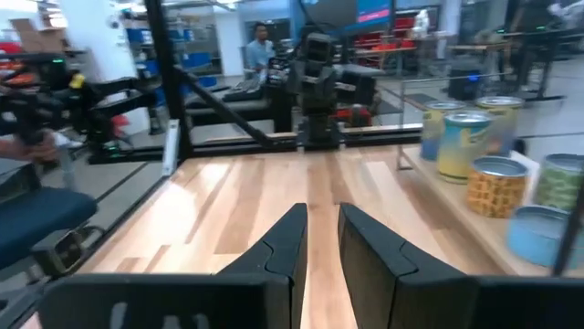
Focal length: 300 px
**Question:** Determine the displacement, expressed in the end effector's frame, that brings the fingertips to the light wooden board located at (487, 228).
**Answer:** 21.7 cm right / 13.4 cm down / 20.4 cm forward

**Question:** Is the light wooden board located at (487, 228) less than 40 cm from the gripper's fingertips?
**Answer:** Yes

